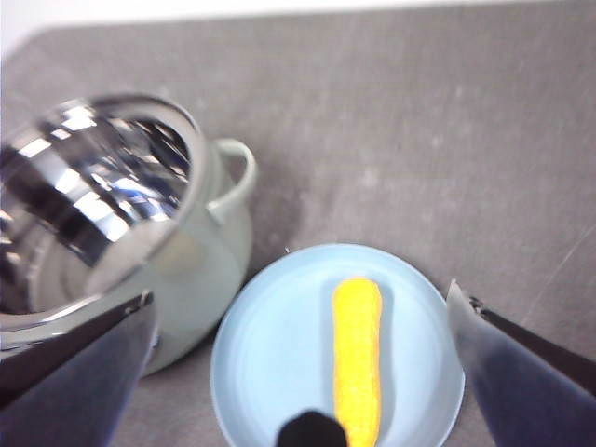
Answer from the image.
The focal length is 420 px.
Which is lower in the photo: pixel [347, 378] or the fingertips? Pixel [347, 378] is lower in the photo.
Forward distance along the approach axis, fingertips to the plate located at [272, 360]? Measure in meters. 0.176 m along the approach axis.
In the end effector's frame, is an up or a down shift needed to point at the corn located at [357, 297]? Shift down.
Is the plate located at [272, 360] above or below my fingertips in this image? In the image, the plate located at [272, 360] is below the fingertips.
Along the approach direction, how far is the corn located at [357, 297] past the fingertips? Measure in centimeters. Around 18.0 cm forward.
